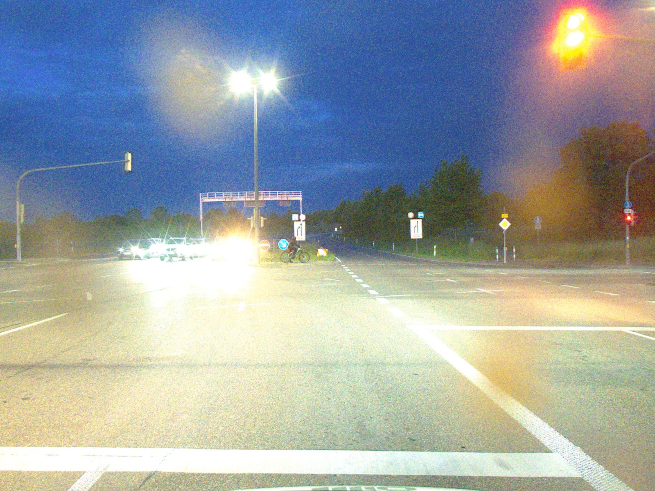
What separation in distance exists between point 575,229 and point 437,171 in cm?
1643

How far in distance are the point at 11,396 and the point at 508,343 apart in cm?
690

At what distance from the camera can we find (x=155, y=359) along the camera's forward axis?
27.9 ft

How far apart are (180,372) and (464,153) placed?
64.9 m

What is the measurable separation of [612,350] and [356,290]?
482 inches

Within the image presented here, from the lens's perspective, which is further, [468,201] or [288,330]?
[468,201]

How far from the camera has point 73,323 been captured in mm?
12253

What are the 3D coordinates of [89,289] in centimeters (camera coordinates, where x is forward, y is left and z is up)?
(2117, 763, -133)

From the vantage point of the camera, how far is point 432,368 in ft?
26.7

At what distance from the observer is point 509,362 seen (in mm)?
8579

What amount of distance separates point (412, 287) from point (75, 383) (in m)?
16.8

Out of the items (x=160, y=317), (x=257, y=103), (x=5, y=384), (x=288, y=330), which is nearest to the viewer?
(x=5, y=384)

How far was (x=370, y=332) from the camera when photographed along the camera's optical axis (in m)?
11.3

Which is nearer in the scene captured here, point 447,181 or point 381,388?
point 381,388

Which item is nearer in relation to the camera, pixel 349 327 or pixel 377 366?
pixel 377 366

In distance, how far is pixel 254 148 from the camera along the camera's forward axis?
138 ft

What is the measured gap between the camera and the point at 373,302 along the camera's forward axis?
16.8m

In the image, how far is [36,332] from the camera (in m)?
11.1

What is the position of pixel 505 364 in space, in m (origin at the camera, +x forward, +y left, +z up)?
(8.38, -2.26, -1.44)

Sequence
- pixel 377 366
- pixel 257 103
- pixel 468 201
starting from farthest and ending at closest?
pixel 468 201 > pixel 257 103 > pixel 377 366

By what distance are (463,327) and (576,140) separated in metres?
48.4

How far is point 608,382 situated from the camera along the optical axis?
736 centimetres

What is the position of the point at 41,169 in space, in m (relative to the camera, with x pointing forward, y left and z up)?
(40.92, 17.69, 4.47)
